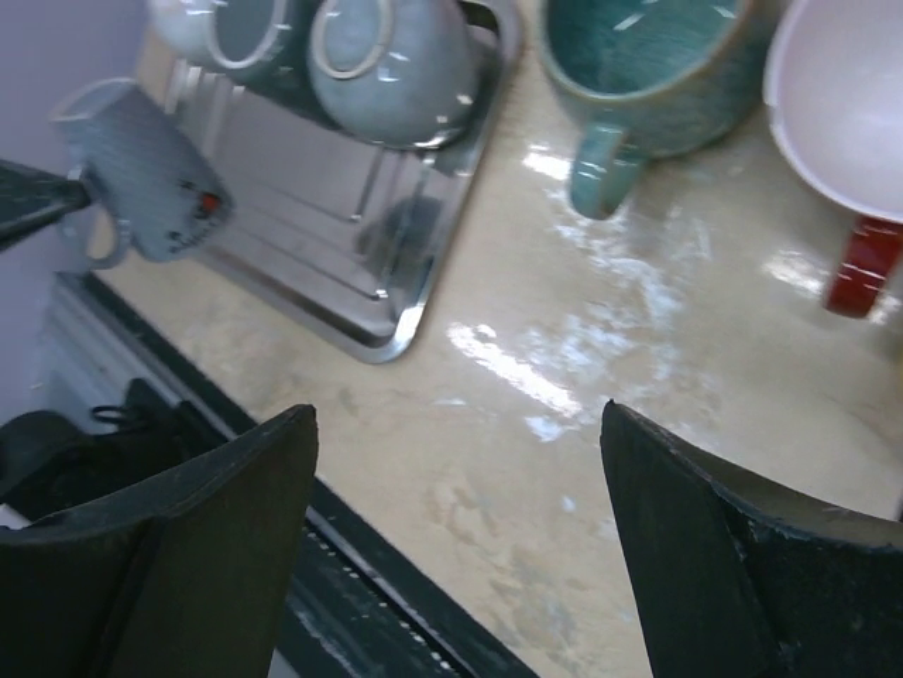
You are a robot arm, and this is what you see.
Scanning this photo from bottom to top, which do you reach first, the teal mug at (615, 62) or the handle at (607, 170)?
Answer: the handle
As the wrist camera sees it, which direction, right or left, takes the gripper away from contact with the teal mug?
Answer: left
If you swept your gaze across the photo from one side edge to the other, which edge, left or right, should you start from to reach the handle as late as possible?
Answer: left
